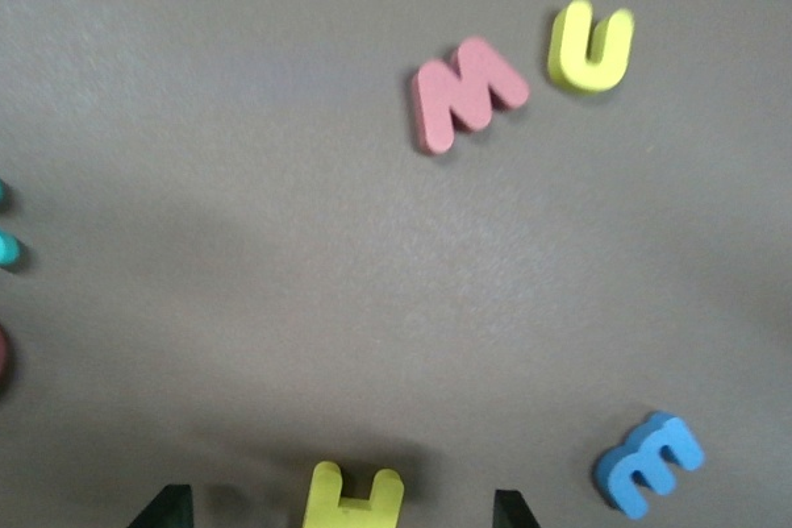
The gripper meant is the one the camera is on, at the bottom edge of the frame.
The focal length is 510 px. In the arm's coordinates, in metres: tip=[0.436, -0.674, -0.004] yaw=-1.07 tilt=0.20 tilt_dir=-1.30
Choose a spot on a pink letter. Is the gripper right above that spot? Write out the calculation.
Pink letter: at (446, 92)
Where the gripper would land: (344, 514)
Gap right in the image ~ 0.033 m
Gap up in the image ~ 0.129 m
Image right, in the arm's axes = (cos(yaw), sin(yaw)) = (cos(-1.07), sin(-1.07)) = (0.480, -0.877)
Image up, in the arm's axes = (-sin(yaw), cos(yaw)) = (0.877, 0.480)
Move = gap right * image right + gap up * image up = 0.033 * (0.480, -0.877) + 0.129 * (0.877, 0.480) = (0.129, 0.033) m
Target = tip + move = (0.436, -0.674) + (0.129, 0.033) = (0.565, -0.641) m
Distance to move = sqrt(0.129**2 + 0.033**2) = 0.133 m
Lined up (within 0.02 m)? 0.133 >= 0.02, so no
